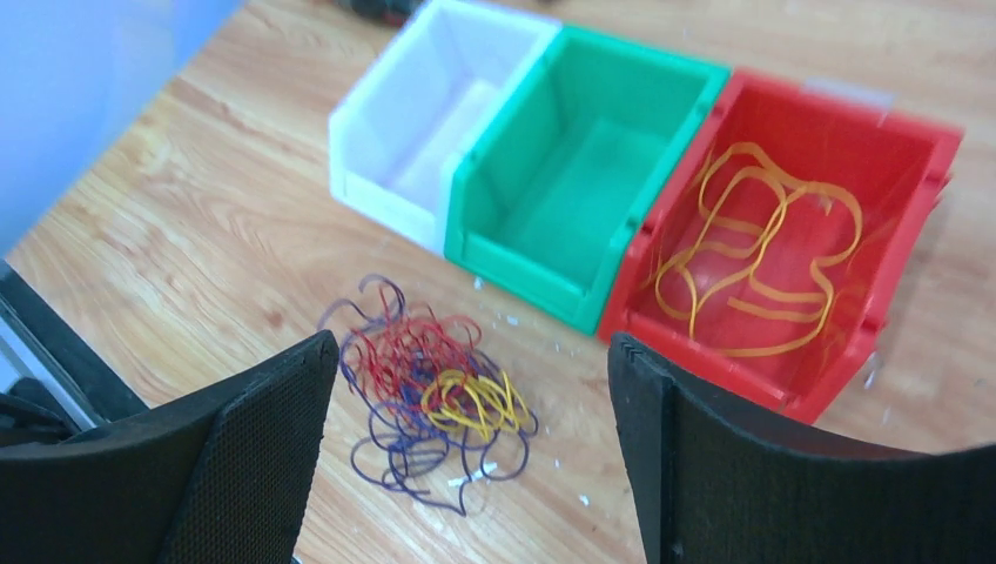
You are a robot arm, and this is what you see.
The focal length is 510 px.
the small white scrap @ <462, 481> depth value - 32.6cm.
the green plastic bin @ <562, 173> max extent - 18.3cm.
d(the green plastic bin @ <562, 173>, the white bin @ <412, 114>) - 14.8cm.
